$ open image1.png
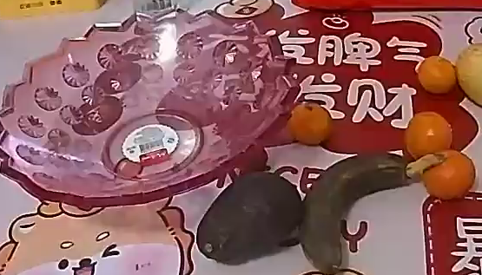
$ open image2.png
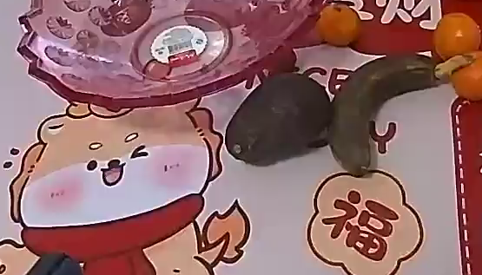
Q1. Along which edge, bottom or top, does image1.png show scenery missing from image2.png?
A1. Top

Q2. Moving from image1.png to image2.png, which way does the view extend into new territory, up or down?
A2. Down

